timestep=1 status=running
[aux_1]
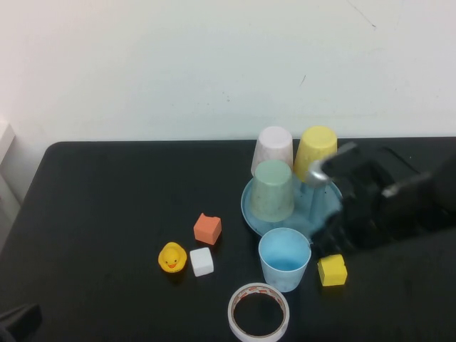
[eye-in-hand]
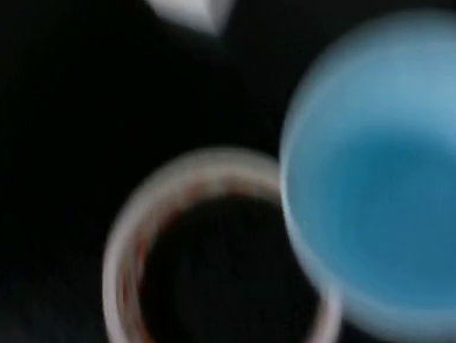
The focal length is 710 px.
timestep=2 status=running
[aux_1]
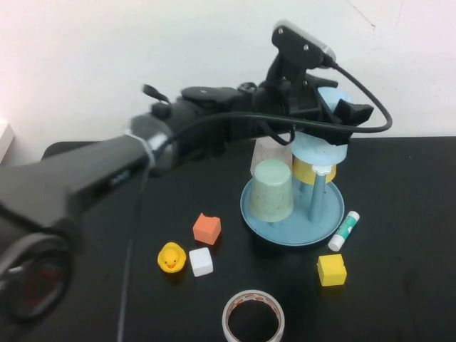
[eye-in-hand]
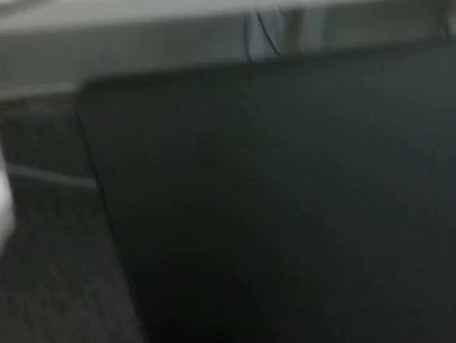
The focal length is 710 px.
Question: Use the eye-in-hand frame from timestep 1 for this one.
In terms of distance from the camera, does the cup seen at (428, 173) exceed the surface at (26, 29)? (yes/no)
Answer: no

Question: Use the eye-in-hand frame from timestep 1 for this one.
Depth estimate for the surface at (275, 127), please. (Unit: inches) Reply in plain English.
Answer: 11.0in, roughly.

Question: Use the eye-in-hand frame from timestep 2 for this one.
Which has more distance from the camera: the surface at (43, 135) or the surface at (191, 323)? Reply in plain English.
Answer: The surface at (43, 135) is the more distant one.

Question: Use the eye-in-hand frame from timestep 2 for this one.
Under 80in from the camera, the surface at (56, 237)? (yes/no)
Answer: yes

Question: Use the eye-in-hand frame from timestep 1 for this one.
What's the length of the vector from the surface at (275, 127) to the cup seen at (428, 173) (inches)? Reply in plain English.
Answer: Estimated: 2.4in.

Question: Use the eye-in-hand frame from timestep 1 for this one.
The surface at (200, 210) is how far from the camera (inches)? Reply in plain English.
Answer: Depth: 11.0in.

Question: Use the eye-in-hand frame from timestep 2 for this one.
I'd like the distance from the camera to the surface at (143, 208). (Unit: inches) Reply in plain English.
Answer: It's about 18.9in away.

